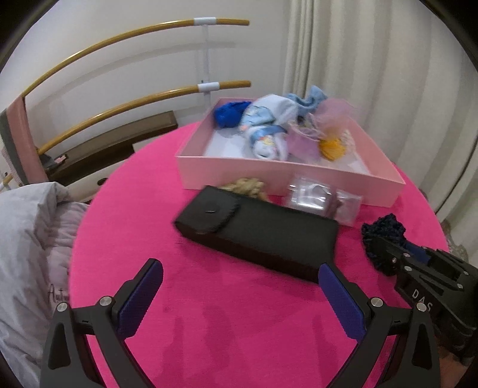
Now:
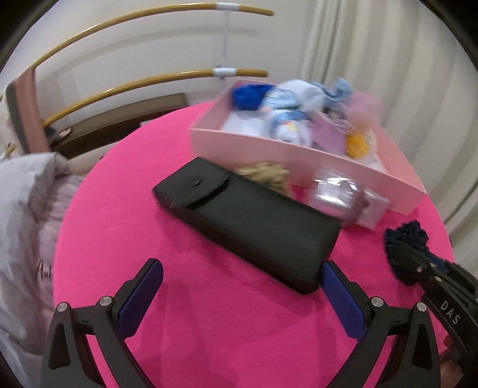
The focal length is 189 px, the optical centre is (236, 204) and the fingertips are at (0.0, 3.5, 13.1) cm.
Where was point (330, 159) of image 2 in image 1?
[303, 168]
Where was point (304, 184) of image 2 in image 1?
[282, 193]
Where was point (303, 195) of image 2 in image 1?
[282, 202]
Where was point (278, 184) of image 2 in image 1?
[255, 195]
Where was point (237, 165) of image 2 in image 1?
[221, 183]
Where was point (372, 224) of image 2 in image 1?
[349, 221]
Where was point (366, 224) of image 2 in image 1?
[343, 221]
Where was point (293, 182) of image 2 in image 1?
[270, 192]
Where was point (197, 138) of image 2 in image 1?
[184, 163]
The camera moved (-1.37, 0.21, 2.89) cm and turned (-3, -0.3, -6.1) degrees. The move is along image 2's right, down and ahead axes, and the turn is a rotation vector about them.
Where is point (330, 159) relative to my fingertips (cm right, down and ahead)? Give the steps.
Match in image 1: (303, 168)
Lens distortion: too large to triangulate
Estimated depth ≈ 15.6 cm
Right of the camera ≈ 8.7 cm
Down from the camera ≈ -4.1 cm
From the fingertips = (right, down, depth) − fingertips = (8.7, -4.1, 15.6) − (0.0, 3.5, 13.1) = (8.7, -7.6, 2.5) cm
If I closed now, would that point be between the fingertips? no
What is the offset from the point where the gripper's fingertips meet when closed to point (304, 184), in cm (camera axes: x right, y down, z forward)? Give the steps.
Match in image 1: (282, 193)
Lens distortion: too large to triangulate
Estimated depth ≈ 18.9 cm
Right of the camera ≈ 7.2 cm
Down from the camera ≈ -2.1 cm
From the fingertips = (right, down, depth) − fingertips = (7.2, -2.1, 18.9) − (0.0, 3.5, 13.1) = (7.2, -5.6, 5.8) cm
If I closed now, would that point be between the fingertips? no
